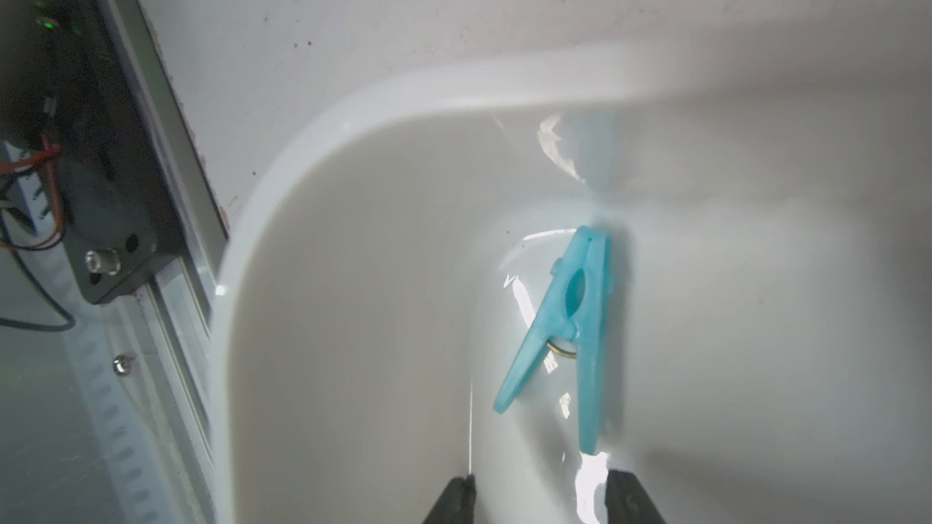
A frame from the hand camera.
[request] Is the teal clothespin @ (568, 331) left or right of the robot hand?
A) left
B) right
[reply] B
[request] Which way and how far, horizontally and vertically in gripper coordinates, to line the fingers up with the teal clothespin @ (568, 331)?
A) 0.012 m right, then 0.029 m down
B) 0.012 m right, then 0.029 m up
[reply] B
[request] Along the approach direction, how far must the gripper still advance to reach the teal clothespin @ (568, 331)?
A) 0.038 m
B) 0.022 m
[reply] B
